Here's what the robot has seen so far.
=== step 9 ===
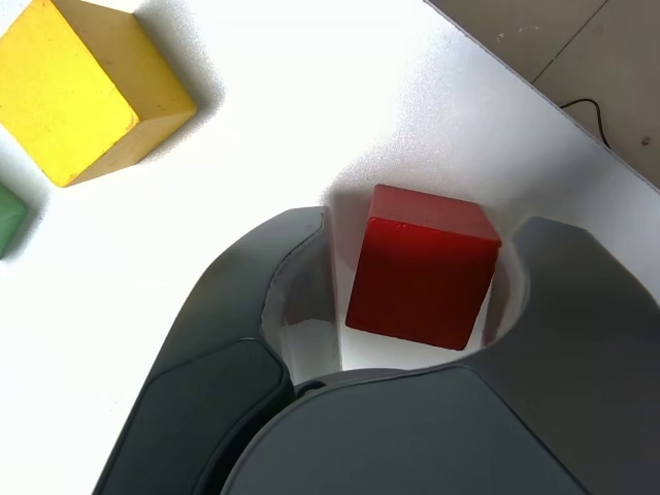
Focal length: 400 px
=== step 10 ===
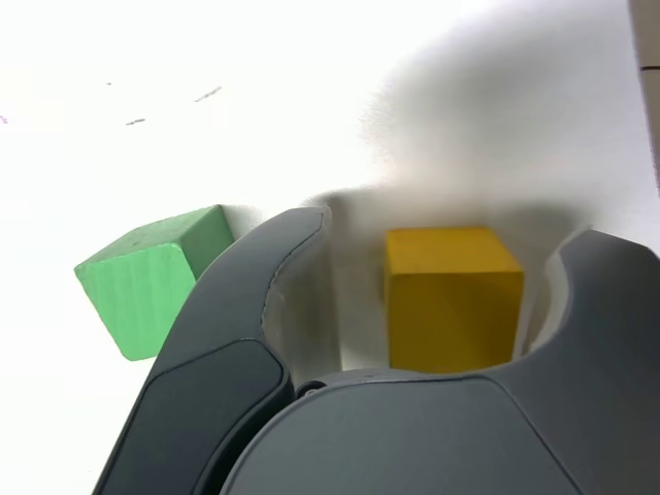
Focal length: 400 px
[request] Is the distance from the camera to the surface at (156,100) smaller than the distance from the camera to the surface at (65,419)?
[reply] yes
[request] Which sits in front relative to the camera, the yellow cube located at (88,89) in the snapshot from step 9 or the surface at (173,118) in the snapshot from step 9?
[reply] yellow cube located at (88,89) in the snapshot from step 9
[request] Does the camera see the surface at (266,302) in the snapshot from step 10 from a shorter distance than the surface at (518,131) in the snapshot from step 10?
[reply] yes
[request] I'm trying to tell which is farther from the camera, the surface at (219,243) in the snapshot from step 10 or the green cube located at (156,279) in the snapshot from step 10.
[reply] surface at (219,243) in the snapshot from step 10
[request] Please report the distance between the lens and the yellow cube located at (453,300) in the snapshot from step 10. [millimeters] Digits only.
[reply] 125
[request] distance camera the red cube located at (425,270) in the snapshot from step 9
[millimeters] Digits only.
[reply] 121
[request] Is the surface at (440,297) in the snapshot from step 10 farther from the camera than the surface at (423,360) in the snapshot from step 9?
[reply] no
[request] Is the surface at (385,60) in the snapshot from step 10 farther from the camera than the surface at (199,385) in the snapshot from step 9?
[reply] yes
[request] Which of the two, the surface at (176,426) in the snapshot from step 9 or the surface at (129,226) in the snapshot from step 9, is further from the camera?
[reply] surface at (129,226) in the snapshot from step 9
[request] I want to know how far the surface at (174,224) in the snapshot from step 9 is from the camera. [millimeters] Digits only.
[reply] 173
